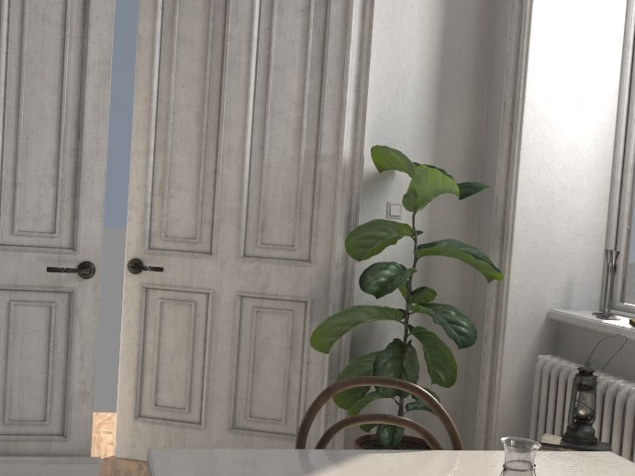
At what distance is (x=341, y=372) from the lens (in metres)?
3.70

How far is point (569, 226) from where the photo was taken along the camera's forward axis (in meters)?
3.77

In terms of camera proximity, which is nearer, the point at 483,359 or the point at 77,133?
the point at 77,133

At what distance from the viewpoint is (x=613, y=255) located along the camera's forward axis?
11.4 feet

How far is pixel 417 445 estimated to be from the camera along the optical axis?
3.76m

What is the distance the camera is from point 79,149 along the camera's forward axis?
3580mm

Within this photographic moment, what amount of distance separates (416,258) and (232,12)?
1.49 metres

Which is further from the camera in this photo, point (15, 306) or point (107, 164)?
point (107, 164)

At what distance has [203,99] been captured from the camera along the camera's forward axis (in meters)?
3.98

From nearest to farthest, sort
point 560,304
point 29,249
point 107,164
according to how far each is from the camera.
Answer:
point 29,249
point 560,304
point 107,164

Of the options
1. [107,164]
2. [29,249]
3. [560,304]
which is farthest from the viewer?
[107,164]

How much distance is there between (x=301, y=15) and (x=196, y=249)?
1232mm

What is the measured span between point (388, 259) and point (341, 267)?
238 mm

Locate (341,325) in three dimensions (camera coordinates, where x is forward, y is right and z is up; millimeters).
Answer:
(3648, 107, -390)

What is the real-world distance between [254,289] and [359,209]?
0.64 meters

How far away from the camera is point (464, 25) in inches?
157

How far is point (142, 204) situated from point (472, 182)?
5.37ft

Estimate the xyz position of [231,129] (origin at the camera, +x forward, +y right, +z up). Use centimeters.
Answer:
(394, -42, 52)

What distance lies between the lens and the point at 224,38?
3.96 meters

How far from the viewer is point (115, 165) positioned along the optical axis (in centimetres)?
4359

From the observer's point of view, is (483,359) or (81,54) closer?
(81,54)

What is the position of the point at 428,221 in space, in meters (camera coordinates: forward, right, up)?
(3.99, 0.54, 0.08)

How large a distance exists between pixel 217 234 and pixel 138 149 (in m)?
0.58
